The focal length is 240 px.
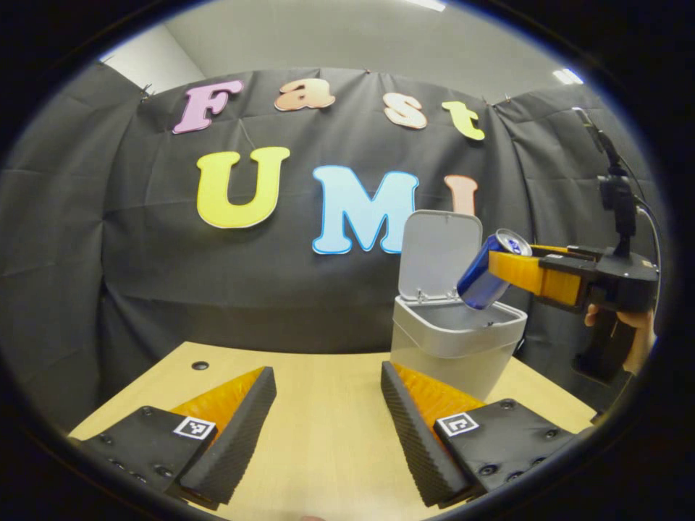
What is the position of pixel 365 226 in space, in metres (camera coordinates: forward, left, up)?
(0.794, -0.065, 0.135)

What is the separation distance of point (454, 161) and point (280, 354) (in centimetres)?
115.3

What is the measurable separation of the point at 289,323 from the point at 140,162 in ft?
3.432

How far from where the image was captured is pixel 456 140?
0.849 m

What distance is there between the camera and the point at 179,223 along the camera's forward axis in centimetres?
68.5

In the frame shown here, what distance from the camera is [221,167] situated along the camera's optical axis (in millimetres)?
697

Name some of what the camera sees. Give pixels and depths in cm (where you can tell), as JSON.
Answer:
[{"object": "desk", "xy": [311, 434], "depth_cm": 38.2}, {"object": "garbage bin", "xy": [452, 347], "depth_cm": 32.1}, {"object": "can", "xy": [481, 282]}]

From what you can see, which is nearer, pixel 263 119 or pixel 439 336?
pixel 439 336

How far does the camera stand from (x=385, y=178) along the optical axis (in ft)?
2.608

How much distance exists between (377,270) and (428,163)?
546 mm

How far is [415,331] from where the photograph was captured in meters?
0.385

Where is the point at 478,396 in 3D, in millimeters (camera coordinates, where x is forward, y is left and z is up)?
(357, -294, -322)

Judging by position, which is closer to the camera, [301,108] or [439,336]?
[439,336]

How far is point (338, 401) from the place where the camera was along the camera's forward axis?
1.714 ft

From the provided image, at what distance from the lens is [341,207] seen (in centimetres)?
77.5

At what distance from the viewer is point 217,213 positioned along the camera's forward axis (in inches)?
27.91

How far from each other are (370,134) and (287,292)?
0.758 m
